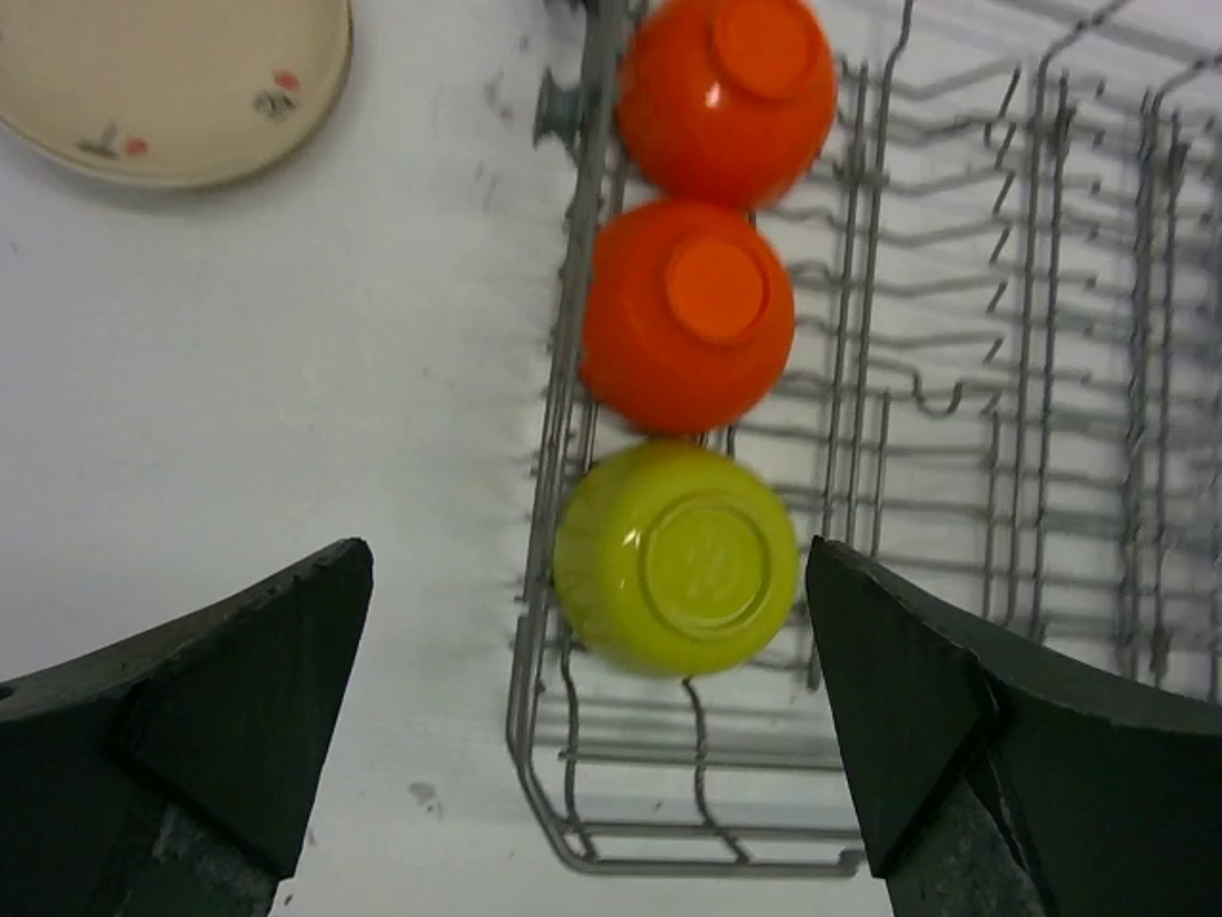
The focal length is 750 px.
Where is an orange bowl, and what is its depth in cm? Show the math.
Position in the image: (690, 310)
Edge pixels: (674, 434), (706, 205)
Size in pixels = √((706 - 674)² + (434 - 205)²) = 231 px
True size ≈ 10.3 cm
Depth = focal length · true size / size in pixels = 750 · 10.3 / 231 = 33.4 cm
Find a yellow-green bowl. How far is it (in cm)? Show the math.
Position in the image: (676, 545)
Edge pixels: (675, 442), (675, 675)
Size in pixels = 675 - 442 = 233 px
True size ≈ 9.9 cm
Depth = focal length · true size / size in pixels = 750 · 9.9 / 233 = 31.9 cm
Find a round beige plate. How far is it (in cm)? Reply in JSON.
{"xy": [149, 94], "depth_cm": 30.6}
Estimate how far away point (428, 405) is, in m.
0.343
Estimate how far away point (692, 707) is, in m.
0.365
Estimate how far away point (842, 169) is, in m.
0.401
